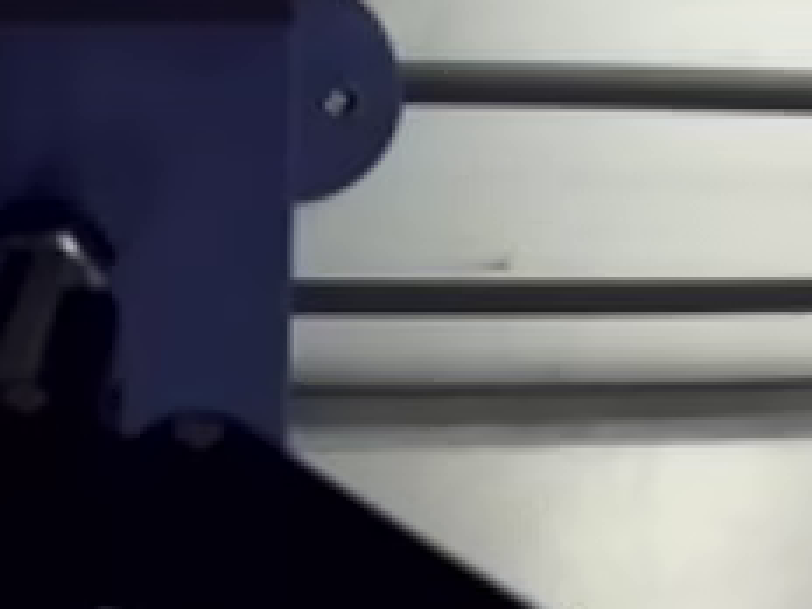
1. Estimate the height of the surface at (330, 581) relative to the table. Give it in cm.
16.5 centimeters
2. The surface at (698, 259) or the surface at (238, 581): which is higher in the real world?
the surface at (238, 581)
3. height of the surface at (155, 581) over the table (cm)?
15.9 centimeters
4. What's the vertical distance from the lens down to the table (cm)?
24.8 centimeters
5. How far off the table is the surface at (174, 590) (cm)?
16.0 centimeters
